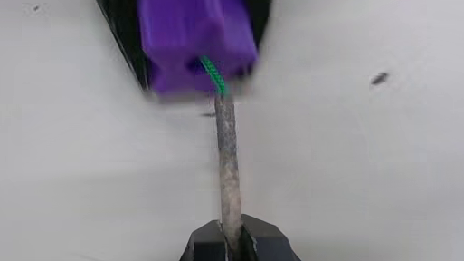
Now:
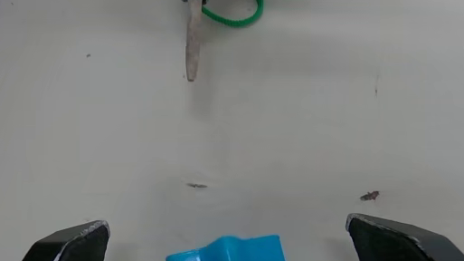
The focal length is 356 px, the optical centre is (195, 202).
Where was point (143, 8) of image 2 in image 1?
out of view
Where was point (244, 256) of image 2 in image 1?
moved
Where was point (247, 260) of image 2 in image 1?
moved
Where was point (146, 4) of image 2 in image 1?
out of view
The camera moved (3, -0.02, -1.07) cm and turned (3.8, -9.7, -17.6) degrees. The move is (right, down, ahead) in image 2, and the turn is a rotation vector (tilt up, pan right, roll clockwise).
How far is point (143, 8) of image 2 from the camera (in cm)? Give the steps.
Same point in image 1: out of view, so can't triangulate
Depth by eye ≈ 15.7 cm
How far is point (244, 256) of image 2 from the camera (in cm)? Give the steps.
Same point in image 1: it moved, so can't triangulate
Depth by eye ≈ 9.4 cm
